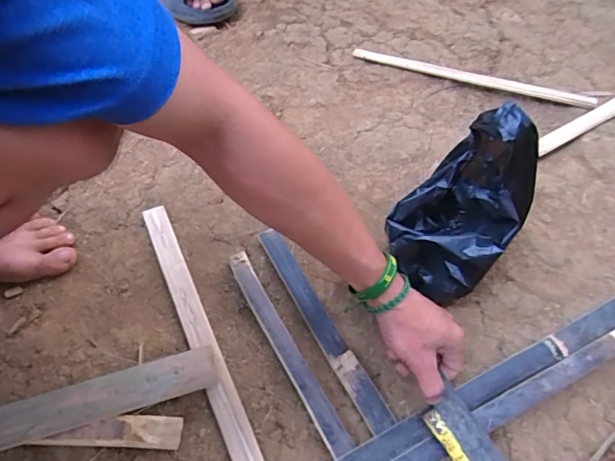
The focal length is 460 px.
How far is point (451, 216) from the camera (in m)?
0.42
